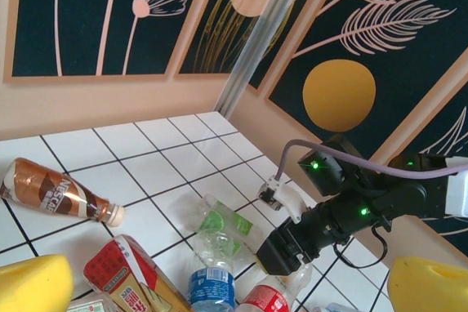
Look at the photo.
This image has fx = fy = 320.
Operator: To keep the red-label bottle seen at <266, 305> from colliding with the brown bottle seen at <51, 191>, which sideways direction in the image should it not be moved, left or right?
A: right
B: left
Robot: B: left
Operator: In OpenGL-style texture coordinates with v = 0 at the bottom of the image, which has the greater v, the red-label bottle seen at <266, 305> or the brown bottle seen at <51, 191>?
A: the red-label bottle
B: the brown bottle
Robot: B: the brown bottle
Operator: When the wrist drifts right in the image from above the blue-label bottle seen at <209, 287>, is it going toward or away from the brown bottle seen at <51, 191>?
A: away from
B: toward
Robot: A: away from
